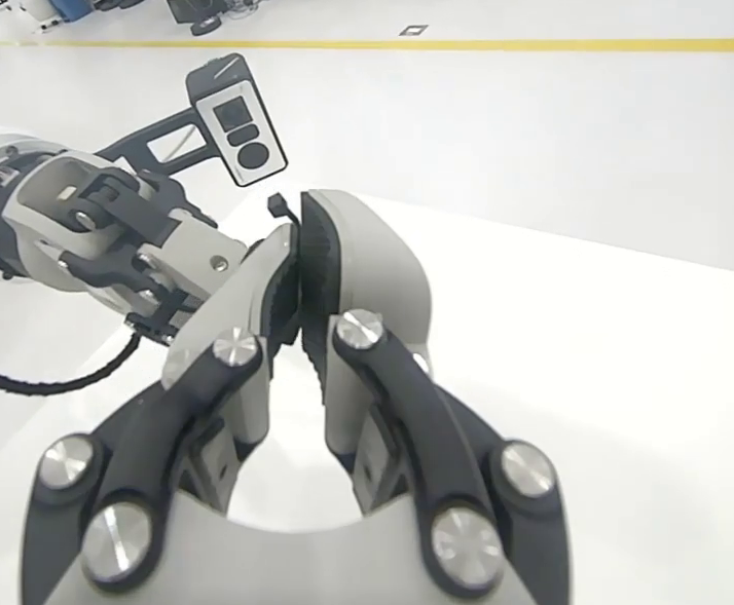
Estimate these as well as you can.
Of point <413, 149> and point <541, 221>, the lower depth value goes to point <541, 221>.
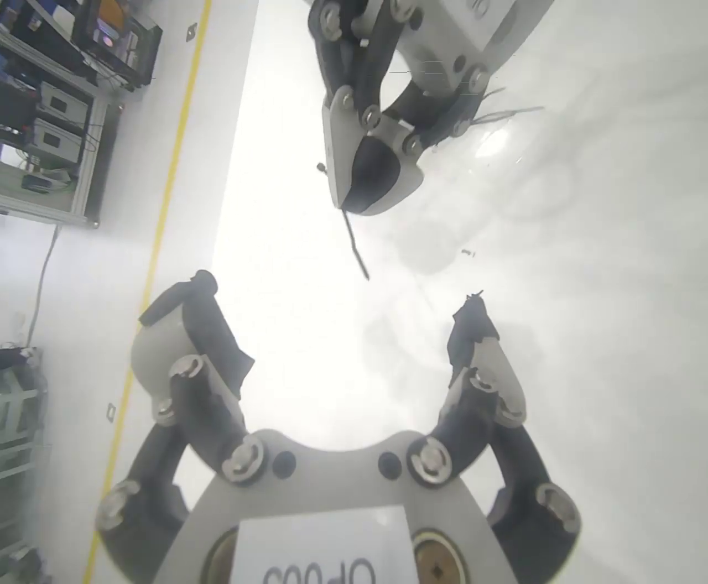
Of point <468, 181> and point <626, 280>, the lower depth value goes to point <626, 280>.
